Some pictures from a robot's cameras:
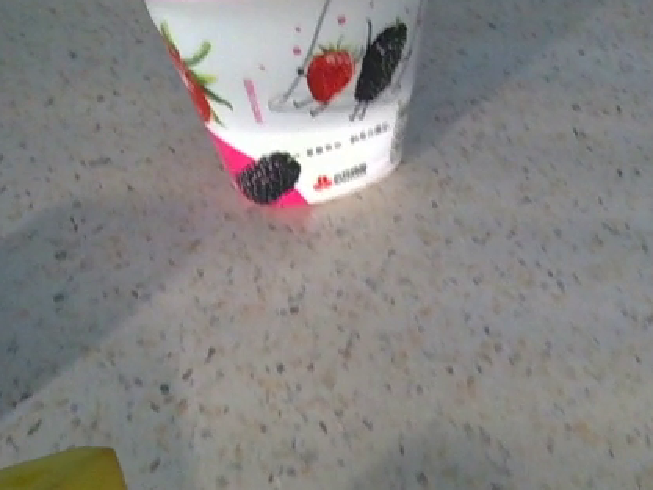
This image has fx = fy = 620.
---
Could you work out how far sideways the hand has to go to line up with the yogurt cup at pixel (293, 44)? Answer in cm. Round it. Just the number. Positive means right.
-3
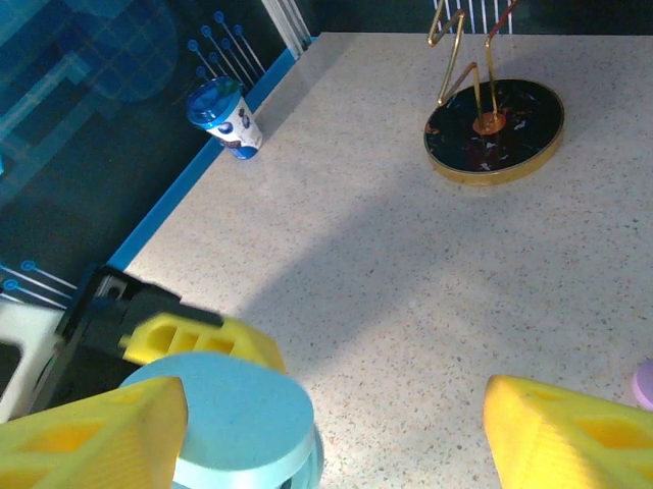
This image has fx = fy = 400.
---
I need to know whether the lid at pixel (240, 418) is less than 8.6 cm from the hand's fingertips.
Yes.
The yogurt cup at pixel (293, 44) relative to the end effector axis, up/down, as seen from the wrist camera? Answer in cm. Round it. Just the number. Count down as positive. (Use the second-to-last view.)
-5
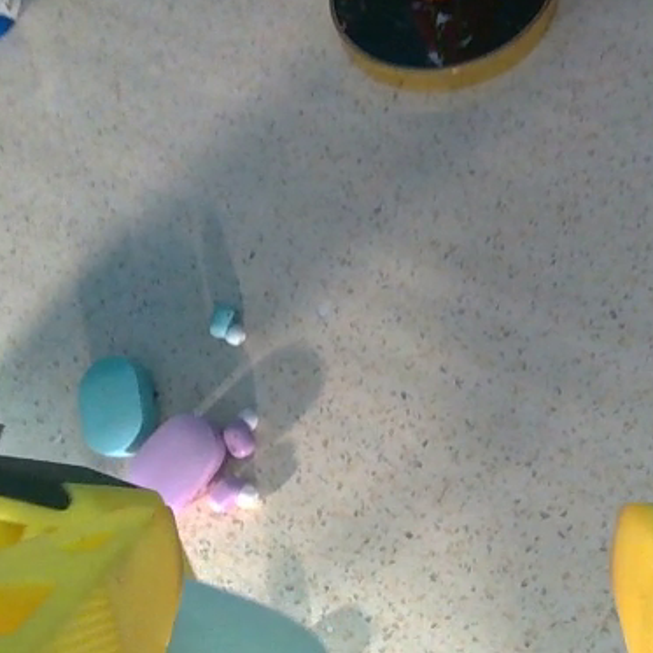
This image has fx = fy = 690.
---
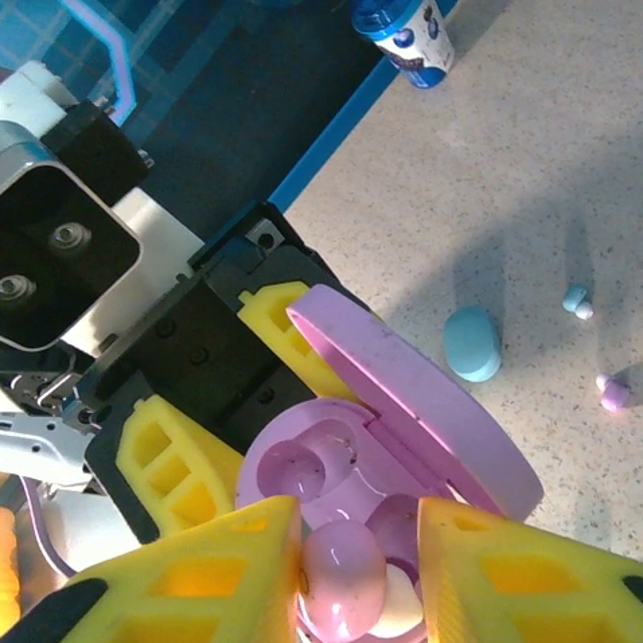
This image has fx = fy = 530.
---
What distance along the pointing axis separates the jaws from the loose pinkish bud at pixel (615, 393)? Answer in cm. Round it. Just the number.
21
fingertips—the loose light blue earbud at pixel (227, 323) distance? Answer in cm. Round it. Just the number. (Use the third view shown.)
34
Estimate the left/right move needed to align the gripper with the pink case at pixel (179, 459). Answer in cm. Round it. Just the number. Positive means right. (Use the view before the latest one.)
-12
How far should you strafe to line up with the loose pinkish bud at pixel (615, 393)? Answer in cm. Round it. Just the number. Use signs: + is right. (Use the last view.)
+16
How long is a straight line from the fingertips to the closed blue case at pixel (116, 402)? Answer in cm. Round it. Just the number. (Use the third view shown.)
35
